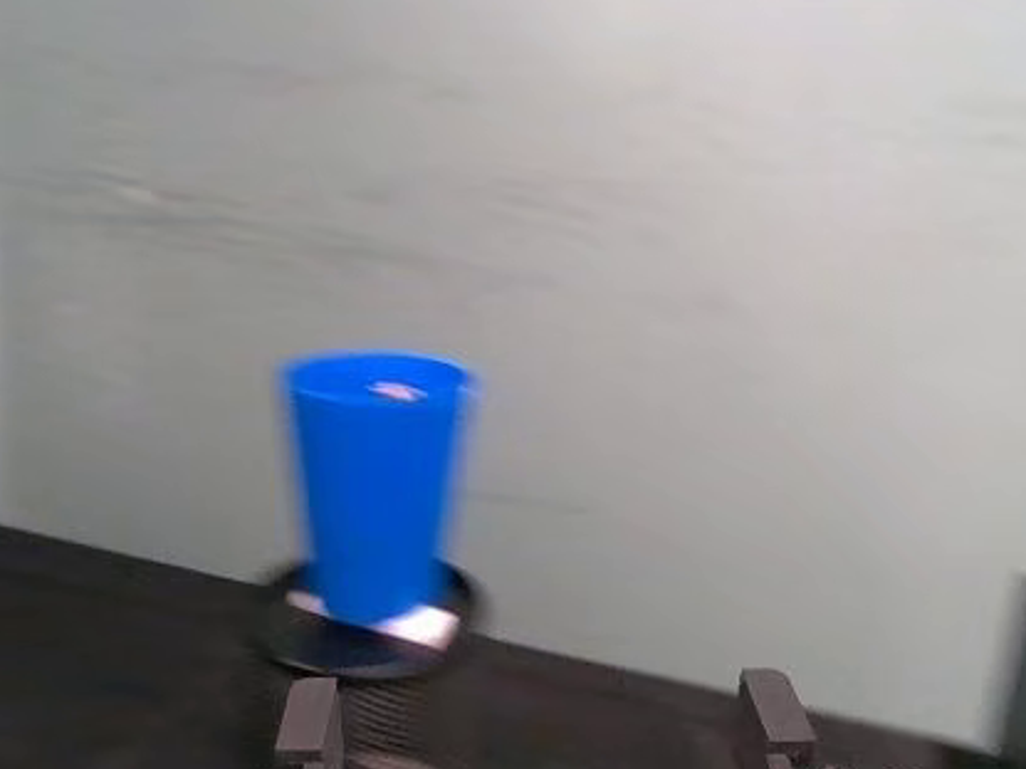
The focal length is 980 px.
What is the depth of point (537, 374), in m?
0.781
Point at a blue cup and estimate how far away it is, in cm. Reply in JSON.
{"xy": [377, 414], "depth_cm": 29.4}
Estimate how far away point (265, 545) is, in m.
0.914
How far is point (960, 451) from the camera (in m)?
0.692
